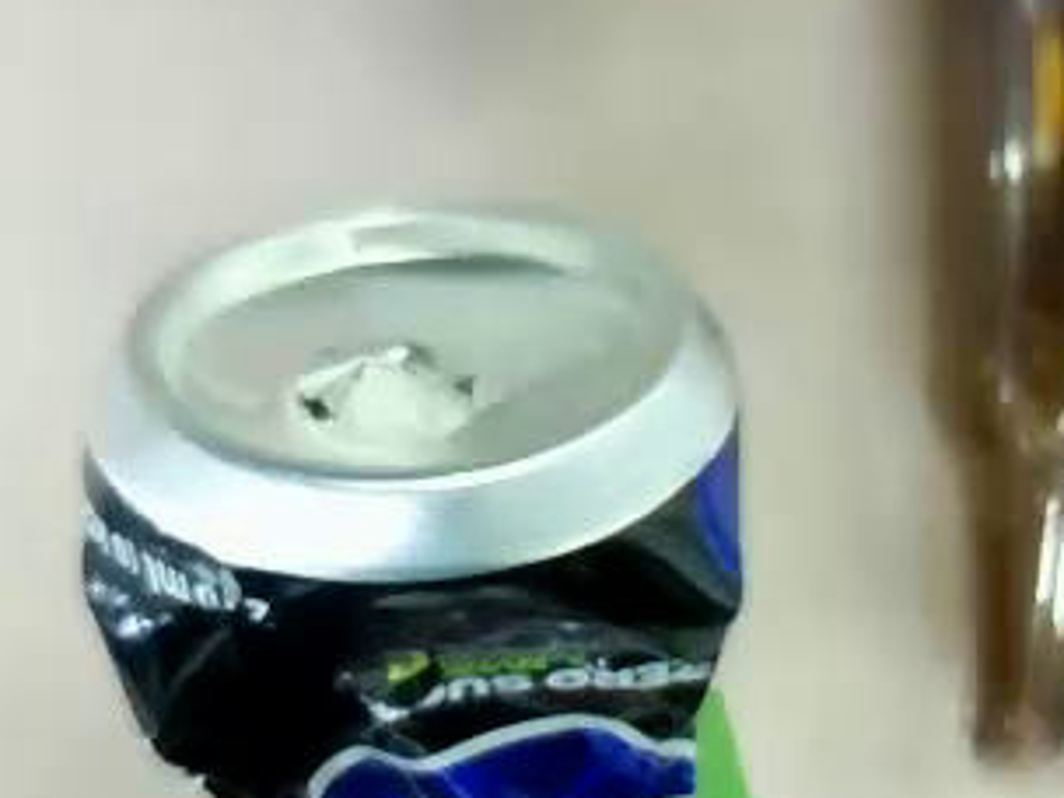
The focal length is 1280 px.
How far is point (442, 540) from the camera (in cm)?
9.3
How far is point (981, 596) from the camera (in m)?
0.239
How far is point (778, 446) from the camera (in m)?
0.257
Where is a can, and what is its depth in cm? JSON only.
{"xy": [414, 565], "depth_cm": 9.3}
